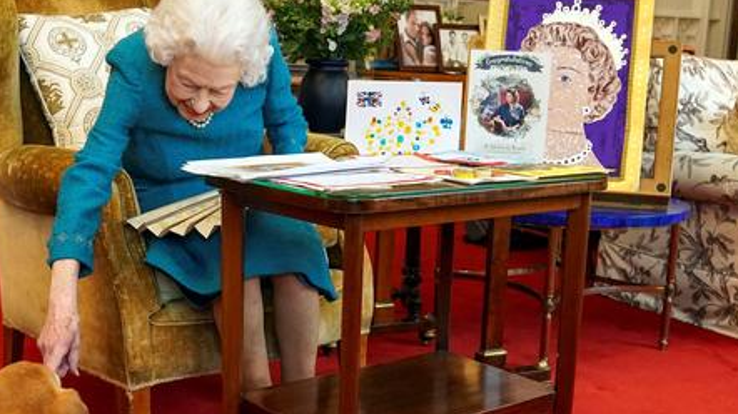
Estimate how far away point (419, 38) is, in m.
5.066
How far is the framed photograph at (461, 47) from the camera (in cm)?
504.7
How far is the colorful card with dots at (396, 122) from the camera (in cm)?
251.0
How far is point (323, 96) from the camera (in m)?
3.104
